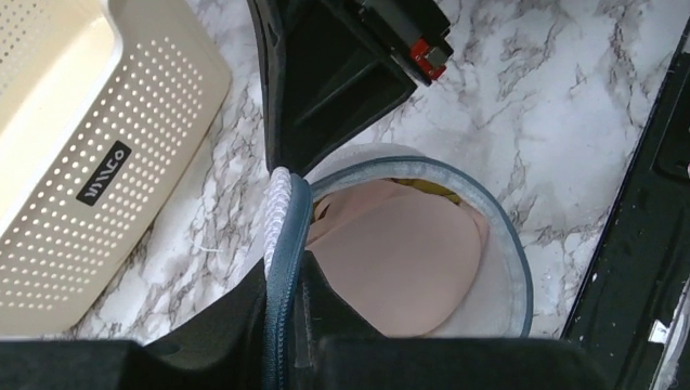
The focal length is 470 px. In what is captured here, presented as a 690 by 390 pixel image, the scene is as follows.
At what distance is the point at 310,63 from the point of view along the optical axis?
197 millimetres

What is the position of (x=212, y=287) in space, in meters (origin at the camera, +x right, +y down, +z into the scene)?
(-0.125, 0.087, 0.431)

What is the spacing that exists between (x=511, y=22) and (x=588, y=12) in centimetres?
6.5

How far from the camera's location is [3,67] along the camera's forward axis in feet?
1.629

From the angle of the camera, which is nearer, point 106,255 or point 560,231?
point 560,231

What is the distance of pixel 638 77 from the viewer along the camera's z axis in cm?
41.5

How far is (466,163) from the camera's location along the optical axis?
1.387ft

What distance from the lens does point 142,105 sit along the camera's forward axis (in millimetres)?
375

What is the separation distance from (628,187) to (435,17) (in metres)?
0.292

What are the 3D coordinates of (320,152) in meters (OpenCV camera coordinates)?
(-0.012, -0.020, 0.223)

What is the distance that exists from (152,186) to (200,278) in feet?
0.323

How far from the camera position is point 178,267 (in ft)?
1.456

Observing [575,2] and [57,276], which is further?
[575,2]

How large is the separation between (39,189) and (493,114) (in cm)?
37.4

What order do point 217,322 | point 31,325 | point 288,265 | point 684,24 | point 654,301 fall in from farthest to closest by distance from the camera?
point 684,24, point 31,325, point 654,301, point 288,265, point 217,322

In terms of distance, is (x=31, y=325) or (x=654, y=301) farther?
(x=31, y=325)

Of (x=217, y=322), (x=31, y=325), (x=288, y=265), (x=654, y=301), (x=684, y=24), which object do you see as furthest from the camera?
(x=684, y=24)

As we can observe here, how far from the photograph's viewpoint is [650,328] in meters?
0.358

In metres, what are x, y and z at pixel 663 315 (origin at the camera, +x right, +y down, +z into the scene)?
(0.233, 0.089, 0.359)

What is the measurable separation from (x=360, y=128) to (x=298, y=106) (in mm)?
30

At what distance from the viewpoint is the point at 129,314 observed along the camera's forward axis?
438 millimetres

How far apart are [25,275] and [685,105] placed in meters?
0.542

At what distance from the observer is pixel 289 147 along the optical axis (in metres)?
0.216
